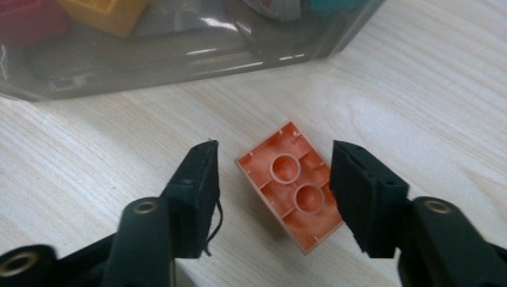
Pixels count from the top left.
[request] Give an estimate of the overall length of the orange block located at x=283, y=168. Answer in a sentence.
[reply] The estimate for the length of the orange block located at x=283, y=168 is 4.7 cm.
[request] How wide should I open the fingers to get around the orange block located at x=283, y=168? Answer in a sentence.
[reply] The breadth of the orange block located at x=283, y=168 is about 3.2 cm.
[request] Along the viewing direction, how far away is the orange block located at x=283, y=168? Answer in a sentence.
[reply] From the viewpoint of this photo, the orange block located at x=283, y=168 is 11.4 cm away.
